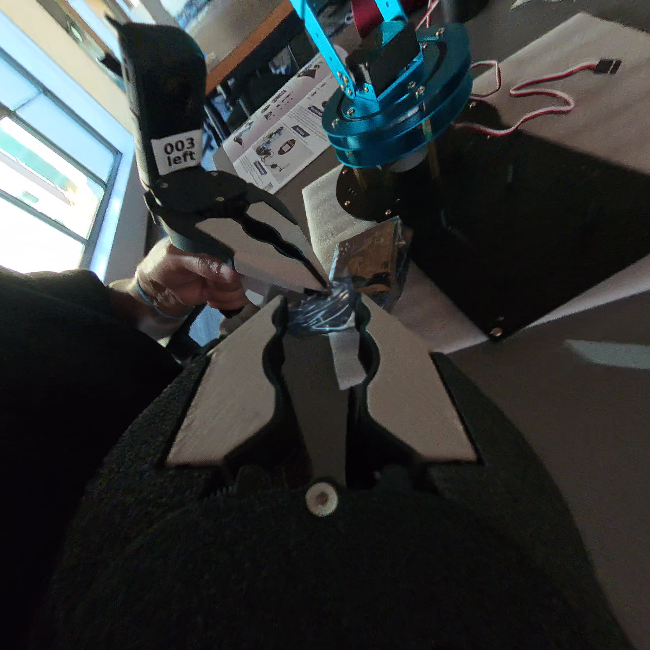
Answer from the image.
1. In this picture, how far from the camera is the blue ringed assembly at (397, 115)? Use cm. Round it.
19 cm.
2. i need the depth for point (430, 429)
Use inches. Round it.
3 in.
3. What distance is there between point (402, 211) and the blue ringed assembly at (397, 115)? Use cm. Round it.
7 cm.
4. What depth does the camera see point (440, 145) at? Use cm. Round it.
26 cm.
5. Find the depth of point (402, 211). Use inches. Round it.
10 in.
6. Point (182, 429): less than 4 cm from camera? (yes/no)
No.
